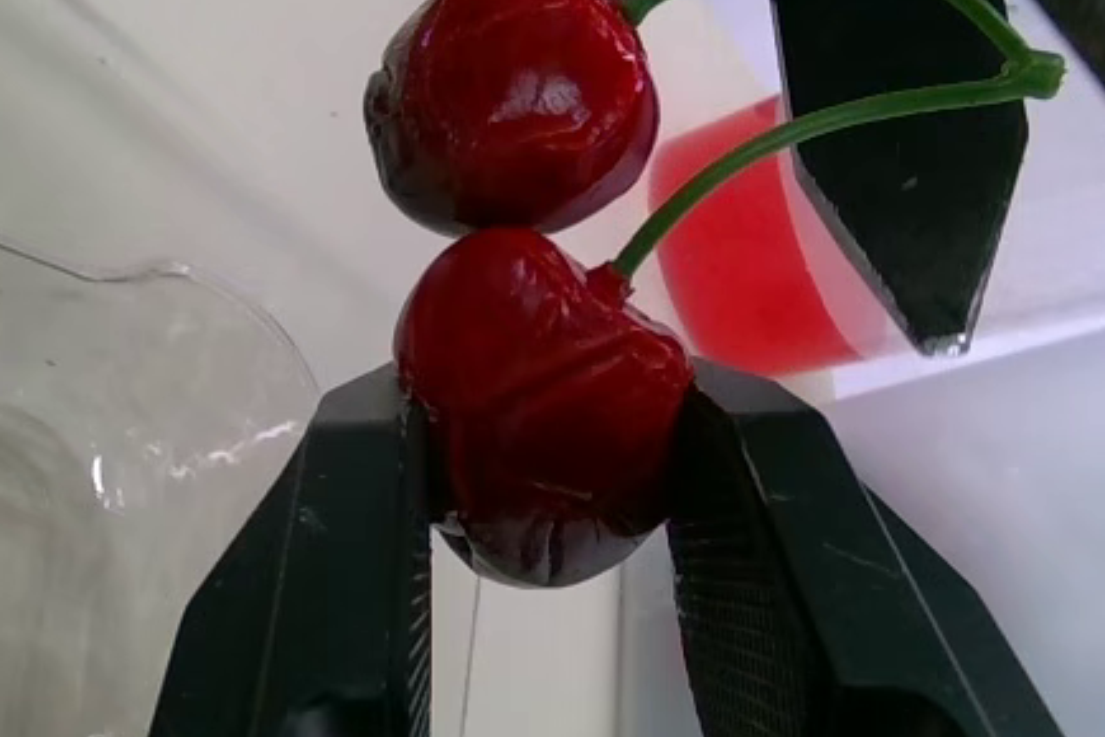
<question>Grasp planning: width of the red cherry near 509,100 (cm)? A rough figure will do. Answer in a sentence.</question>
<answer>The width across the red cherry near 509,100 works out to 3 centimeters.</answer>
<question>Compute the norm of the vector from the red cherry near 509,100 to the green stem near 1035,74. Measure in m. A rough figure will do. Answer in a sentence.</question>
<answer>The Euclidean distance from the red cherry near 509,100 to the green stem near 1035,74 measures 0.05 meters.</answer>
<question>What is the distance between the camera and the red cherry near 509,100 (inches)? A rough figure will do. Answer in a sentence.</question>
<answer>The distance from the camera to the red cherry near 509,100 is 4 inches.</answer>
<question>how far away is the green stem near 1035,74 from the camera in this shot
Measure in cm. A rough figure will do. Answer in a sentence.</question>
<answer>Relative to the camera, the green stem near 1035,74 sits at a depth of 10 centimeters.</answer>
